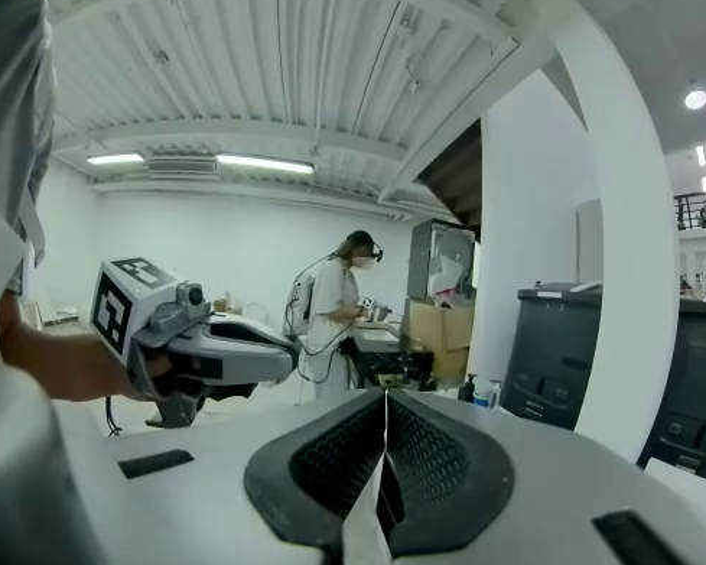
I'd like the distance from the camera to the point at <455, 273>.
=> ~204 cm
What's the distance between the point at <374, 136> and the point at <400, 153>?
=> ~35 cm
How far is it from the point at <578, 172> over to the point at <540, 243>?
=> ~122 cm
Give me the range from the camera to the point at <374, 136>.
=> ~214 cm
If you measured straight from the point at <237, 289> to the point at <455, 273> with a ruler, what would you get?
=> ~315 cm
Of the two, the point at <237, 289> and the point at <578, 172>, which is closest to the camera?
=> the point at <578, 172>
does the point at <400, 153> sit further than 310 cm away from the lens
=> no
